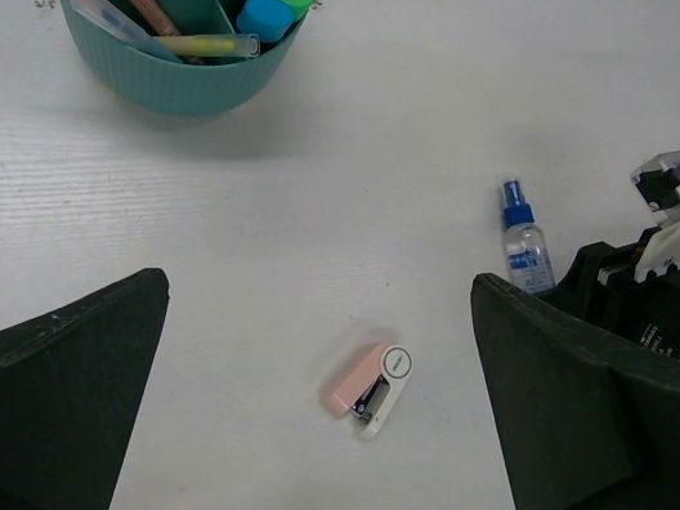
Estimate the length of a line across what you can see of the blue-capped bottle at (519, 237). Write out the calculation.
Real size ≈ 3.2 cm
Edges: (504, 241), (543, 231)
Apparent size = √((543 - 504)² + (241 - 231)²) = 40 px
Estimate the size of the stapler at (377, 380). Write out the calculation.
Real size ≈ 5.5 cm
Edges: (351, 411), (405, 350)
Apparent size = √((405 - 351)² + (411 - 350)²) = 81 px
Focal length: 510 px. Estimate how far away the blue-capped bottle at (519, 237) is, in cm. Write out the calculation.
Depth = focal length · real size / apparent size = 510 · 3.2 / 40 = 40.8 cm
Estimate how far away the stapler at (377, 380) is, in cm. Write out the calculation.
Depth = focal length · real size / apparent size = 510 · 5.5 / 81 = 34.6 cm
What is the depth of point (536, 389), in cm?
10.1
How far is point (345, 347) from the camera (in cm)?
36.4
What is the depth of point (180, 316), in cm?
33.0
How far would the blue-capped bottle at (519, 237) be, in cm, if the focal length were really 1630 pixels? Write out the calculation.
Depth = focal length · real size / apparent size = 1630 · 3.2 / 40 = 130.4 cm
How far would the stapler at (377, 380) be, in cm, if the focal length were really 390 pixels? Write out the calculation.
Depth = focal length · real size / apparent size = 390 · 5.5 / 81 = 26.5 cm
